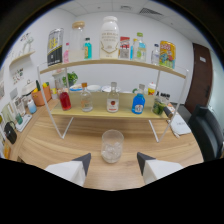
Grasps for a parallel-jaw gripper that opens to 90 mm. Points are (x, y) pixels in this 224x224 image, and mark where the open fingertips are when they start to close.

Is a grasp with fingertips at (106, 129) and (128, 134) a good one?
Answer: No

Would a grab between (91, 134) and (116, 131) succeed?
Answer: No

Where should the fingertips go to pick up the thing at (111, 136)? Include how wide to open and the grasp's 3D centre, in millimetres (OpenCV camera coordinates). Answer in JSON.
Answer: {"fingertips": [[99, 142], [126, 144]], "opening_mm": 82, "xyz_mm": [2, 94, 254]}

